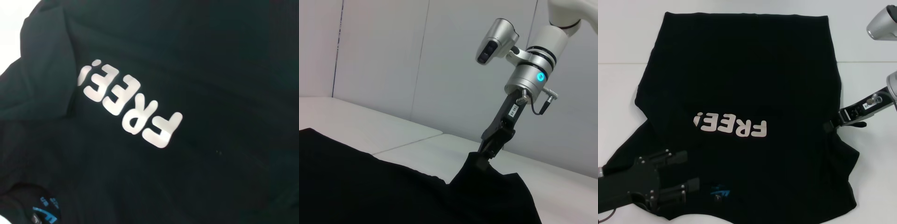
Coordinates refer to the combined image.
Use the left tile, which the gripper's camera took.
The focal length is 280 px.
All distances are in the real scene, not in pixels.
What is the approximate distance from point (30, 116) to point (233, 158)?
0.29 metres

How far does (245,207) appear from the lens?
0.26m

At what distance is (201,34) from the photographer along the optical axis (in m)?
0.35

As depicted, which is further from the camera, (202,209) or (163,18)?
(163,18)

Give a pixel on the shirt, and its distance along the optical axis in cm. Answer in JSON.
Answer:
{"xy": [210, 70], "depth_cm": 32.3}

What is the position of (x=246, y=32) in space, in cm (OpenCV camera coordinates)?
(10.6, -9.1, 32.2)

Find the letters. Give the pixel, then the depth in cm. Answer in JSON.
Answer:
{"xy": [138, 113], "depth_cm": 35.0}

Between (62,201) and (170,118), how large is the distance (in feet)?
0.53

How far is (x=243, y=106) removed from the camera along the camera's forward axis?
0.29 meters

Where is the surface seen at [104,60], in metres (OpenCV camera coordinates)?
(-0.068, -0.074, 0.399)

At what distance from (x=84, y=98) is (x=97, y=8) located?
5.74 inches

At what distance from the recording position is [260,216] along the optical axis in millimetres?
250

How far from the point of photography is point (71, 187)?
0.35 m

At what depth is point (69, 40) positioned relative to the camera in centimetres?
41.9

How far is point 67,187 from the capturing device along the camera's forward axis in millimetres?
348

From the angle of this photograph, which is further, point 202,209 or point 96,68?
point 96,68

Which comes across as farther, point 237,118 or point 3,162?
point 3,162

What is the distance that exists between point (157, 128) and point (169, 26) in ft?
0.45

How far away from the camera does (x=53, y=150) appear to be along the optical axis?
379 mm
